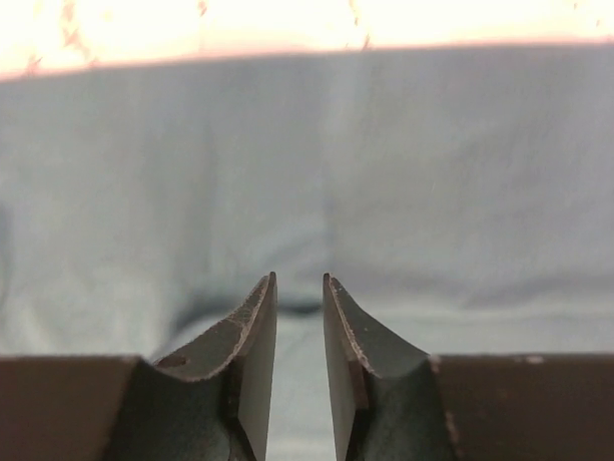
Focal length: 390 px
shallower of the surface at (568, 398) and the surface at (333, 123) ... the surface at (568, 398)
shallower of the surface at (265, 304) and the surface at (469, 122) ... the surface at (265, 304)
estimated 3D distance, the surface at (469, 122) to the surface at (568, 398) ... 19.7 cm
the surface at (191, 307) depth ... 23.0 cm
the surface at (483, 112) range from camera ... 20.3 cm
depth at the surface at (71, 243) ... 22.7 cm
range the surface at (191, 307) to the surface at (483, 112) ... 19.4 cm
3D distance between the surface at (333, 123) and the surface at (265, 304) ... 12.2 cm
